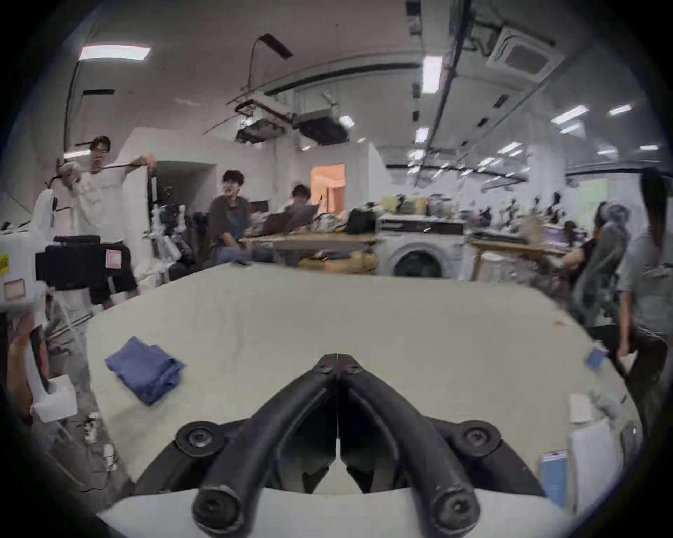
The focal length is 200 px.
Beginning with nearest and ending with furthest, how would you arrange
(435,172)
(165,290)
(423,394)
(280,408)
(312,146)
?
(280,408) → (423,394) → (165,290) → (312,146) → (435,172)

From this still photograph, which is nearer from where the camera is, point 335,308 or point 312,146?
point 335,308

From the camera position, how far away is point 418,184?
7.010 m

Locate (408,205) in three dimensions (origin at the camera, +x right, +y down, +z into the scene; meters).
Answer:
(2.049, -1.804, 5.215)

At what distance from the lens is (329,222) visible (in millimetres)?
1405

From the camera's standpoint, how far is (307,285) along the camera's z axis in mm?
915

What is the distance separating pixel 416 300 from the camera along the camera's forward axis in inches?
28.53

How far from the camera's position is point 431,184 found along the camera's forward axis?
6876mm

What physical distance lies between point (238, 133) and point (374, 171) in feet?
14.900

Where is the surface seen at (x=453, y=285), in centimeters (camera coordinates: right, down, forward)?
(56.4, 7.9, 85.7)

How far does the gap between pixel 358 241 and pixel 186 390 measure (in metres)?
1.118

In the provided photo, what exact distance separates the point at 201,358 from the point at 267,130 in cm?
613.9

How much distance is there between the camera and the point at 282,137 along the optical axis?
5.298 m

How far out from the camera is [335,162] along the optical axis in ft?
18.903

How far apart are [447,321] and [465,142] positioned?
8.860 metres

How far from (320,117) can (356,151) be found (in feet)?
5.686

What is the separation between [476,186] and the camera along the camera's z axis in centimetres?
619.5

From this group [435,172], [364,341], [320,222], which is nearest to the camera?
[364,341]

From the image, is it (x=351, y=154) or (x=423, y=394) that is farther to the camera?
(x=351, y=154)

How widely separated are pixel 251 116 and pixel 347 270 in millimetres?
5366

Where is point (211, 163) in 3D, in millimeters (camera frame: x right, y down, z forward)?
(-3097, -2626, 3859)

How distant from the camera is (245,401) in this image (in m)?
0.303
